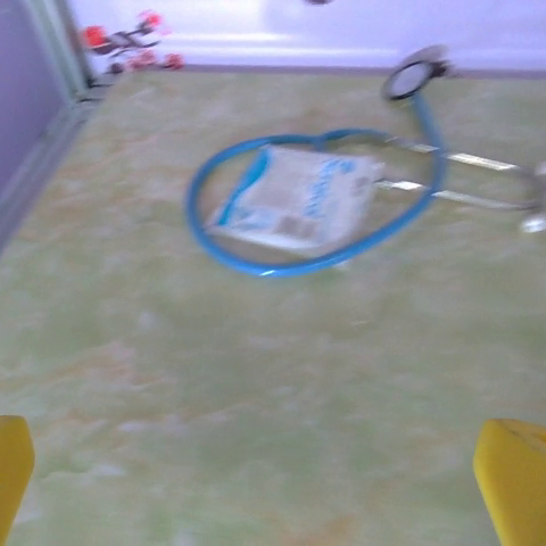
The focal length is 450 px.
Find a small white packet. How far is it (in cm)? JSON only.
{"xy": [300, 201], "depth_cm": 33.6}
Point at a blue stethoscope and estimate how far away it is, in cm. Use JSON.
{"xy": [404, 84], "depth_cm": 42.6}
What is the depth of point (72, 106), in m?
0.51
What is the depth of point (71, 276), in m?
0.32
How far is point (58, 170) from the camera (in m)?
0.40
